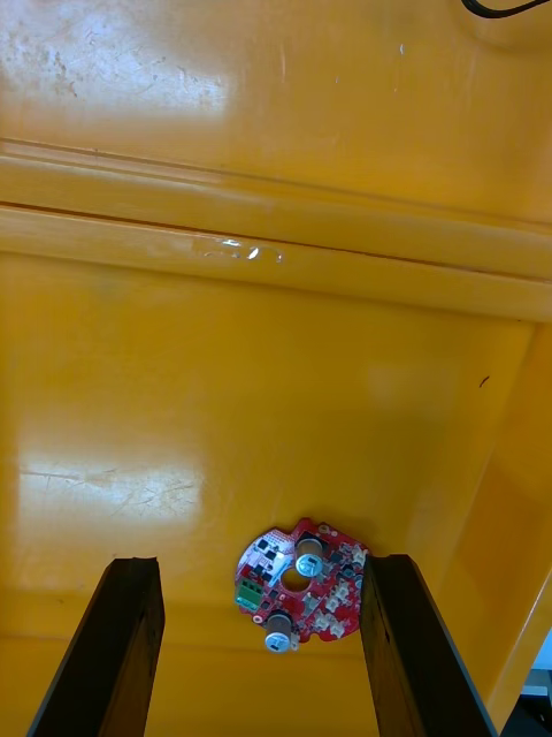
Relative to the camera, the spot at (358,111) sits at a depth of 0.200 m.
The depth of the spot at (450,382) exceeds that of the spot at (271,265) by 0.088 m.
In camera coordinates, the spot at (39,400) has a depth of 0.246 m.
